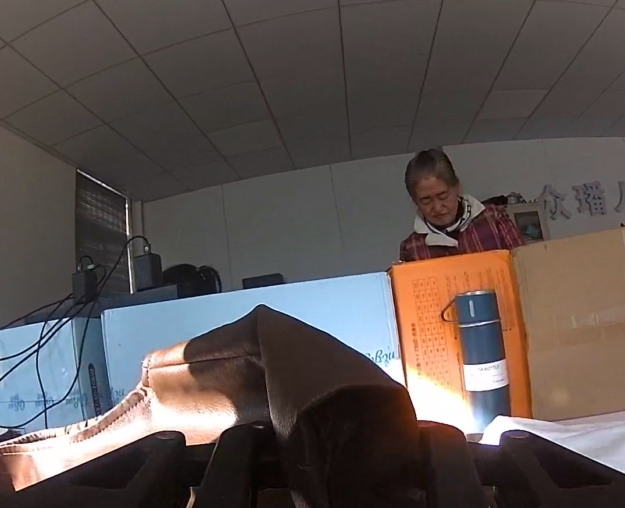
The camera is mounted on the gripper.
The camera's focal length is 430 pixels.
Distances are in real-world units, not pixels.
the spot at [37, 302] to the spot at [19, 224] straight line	60 centimetres
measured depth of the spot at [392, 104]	338 centimetres
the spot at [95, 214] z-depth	376 centimetres
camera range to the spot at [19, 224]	265 centimetres
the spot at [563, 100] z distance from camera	331 centimetres
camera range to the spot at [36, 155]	289 centimetres
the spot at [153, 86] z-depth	263 centimetres
